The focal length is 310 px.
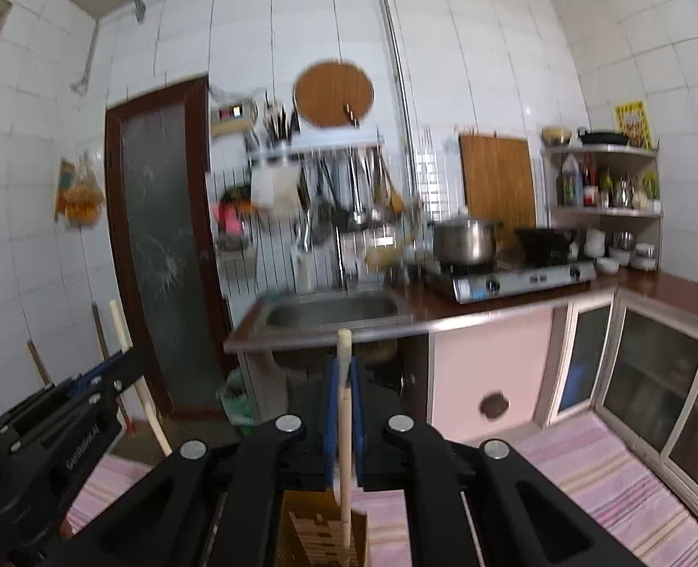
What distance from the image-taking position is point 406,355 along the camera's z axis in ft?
3.580

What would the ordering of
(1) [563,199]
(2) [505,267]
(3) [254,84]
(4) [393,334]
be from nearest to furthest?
1. (4) [393,334]
2. (2) [505,267]
3. (3) [254,84]
4. (1) [563,199]

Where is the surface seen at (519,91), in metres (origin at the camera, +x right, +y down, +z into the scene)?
(0.965, -1.075, 1.301)

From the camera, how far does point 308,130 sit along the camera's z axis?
4.107 ft

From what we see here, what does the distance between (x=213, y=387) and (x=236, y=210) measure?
3.166 ft

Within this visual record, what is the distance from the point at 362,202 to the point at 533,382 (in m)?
1.064

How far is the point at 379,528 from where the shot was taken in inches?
10.37

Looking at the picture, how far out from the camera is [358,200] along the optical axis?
127.2 centimetres

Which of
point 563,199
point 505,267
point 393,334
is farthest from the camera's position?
point 563,199

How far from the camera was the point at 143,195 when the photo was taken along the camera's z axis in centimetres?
127.1

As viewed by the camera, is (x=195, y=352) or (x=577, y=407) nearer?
(x=577, y=407)

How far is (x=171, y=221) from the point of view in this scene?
131.6 centimetres

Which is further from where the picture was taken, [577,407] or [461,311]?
[577,407]

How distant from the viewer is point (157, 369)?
1.474m

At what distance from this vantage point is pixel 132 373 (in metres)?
0.142

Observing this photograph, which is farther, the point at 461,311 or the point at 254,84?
the point at 254,84

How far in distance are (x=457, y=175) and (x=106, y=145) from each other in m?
1.860

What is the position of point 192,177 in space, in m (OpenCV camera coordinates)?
(-0.736, -0.500, 1.267)

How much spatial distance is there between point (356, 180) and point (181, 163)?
2.779 feet

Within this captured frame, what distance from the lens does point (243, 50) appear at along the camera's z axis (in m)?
1.137

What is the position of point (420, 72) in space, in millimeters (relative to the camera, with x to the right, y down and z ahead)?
(358, -1044, 1245)

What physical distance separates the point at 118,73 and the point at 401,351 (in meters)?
2.060

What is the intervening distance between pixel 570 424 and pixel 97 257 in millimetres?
2002
